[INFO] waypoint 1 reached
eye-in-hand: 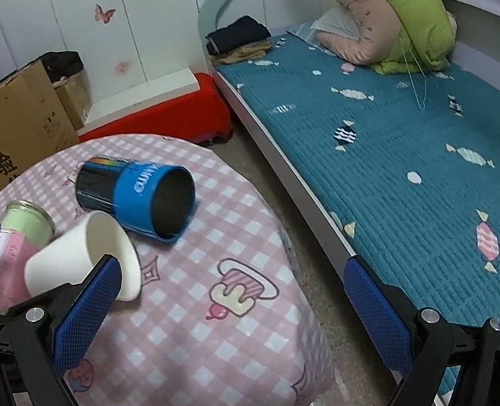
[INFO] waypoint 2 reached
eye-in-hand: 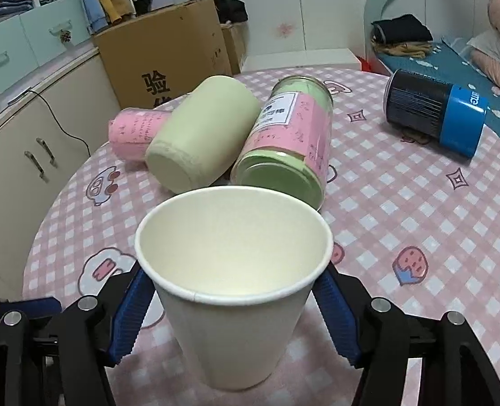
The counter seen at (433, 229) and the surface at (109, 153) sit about 40 centimeters from each other.
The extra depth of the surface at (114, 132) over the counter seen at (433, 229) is 9 centimeters.
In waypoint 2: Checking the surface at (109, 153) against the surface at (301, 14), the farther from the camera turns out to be the surface at (301, 14).
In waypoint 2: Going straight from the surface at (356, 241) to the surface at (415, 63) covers 134 centimeters.
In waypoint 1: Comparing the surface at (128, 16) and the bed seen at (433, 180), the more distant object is the surface at (128, 16).
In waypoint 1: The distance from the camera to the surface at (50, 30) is 102 centimeters.
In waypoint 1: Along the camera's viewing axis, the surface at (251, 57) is 130 centimeters out.
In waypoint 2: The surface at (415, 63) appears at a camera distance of 106 centimeters.
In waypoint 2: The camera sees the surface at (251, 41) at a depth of 148 centimeters.
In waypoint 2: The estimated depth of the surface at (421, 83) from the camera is 22 centimeters.
